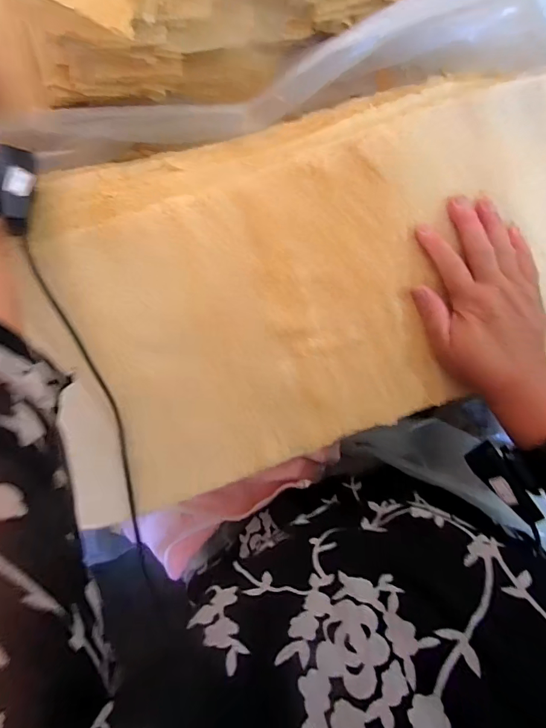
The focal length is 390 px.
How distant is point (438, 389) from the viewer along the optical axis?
1.279ft

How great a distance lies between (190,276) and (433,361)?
0.807ft

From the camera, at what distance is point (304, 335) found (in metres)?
0.375

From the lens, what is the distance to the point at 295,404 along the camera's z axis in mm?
389

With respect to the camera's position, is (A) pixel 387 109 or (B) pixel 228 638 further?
(A) pixel 387 109

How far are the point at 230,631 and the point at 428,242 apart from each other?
32.8 centimetres

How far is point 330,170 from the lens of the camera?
336 mm

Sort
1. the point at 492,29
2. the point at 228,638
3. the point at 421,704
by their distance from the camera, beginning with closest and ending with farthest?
the point at 421,704 < the point at 228,638 < the point at 492,29

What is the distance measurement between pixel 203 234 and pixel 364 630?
0.310 m

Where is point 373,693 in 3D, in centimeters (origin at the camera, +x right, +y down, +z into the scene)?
(5.1, 16.2, 22.5)

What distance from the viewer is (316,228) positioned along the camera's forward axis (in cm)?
35.1

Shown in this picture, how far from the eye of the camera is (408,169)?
1.093 feet

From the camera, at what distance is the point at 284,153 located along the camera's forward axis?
0.343 metres

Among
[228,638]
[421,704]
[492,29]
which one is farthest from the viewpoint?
[492,29]

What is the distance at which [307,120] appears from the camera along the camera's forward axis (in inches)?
13.59

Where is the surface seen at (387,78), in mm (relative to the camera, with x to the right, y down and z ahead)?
(133, -333, 407)

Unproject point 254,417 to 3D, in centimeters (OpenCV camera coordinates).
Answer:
(-1.8, 4.6, 38.6)

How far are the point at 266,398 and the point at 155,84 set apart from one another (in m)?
0.349

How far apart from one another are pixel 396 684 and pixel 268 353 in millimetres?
239

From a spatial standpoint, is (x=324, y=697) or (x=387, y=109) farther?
(x=387, y=109)

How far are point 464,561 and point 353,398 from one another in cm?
15.3

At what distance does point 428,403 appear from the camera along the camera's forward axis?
39.6 cm
